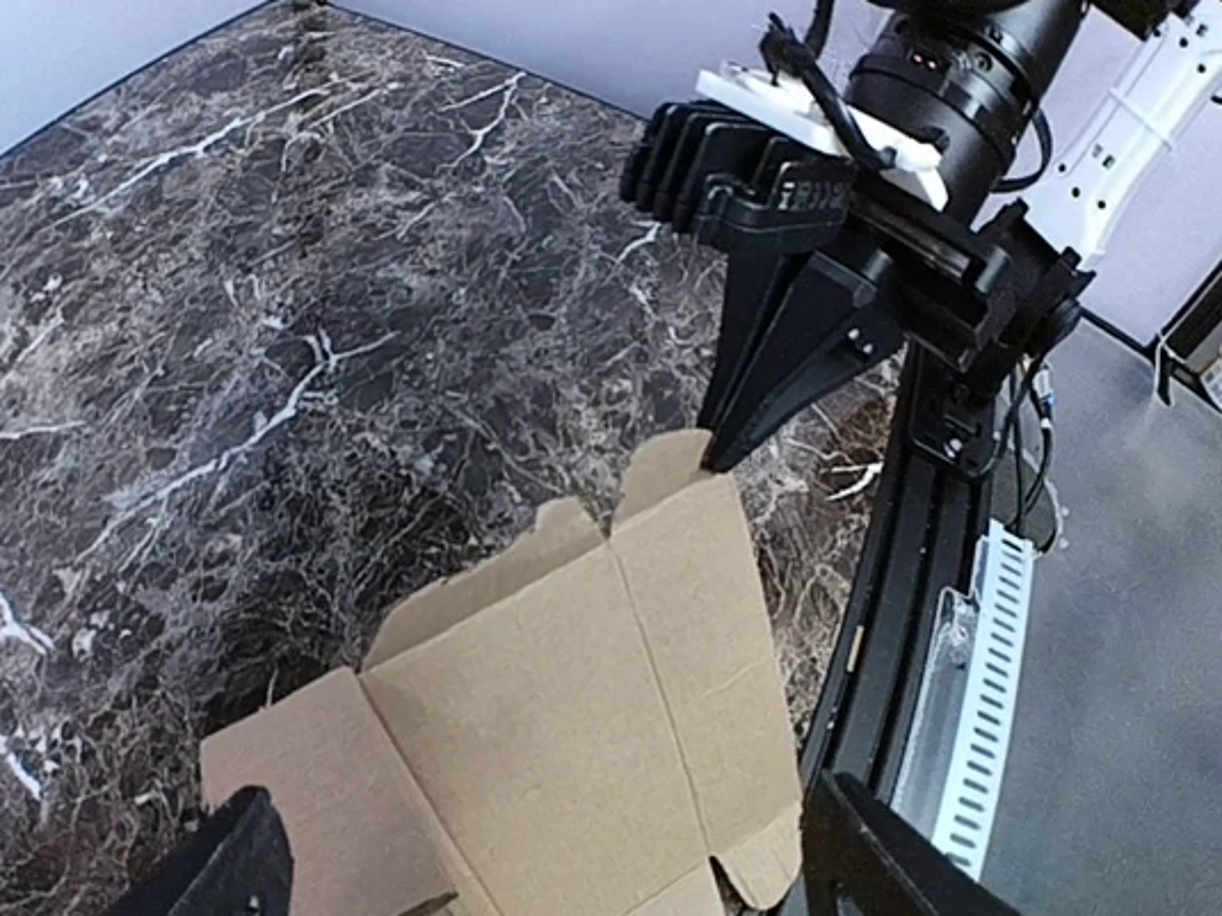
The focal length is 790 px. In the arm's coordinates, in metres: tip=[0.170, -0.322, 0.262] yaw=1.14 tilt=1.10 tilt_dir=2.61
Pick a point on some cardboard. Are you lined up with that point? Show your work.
Cardboard: at (567, 716)
Spot straight below the gripper: (438, 905)
Error right in the picture ≈ 0.033 m
Error up in the picture ≈ 0.056 m
Picture right, in the arm's axes = (cos(yaw), sin(yaw)) = (cos(1.14), sin(1.14)) = (0.418, 0.909)
Picture up, in the arm's axes = (-sin(yaw), cos(yaw)) = (-0.909, 0.418)
Move = error right * picture right + error up * picture up = 0.033 * (0.418, 0.909) + 0.056 * (-0.909, 0.418) = (-0.037, 0.053) m
Goal = tip + move = (0.170, -0.322) + (-0.037, 0.053) = (0.133, -0.269) m
Distance to move = sqrt((-0.037)^2 + 0.053^2) = 0.065 m
Lined up (within 0.02 m)? 0.065 >= 0.02, so no
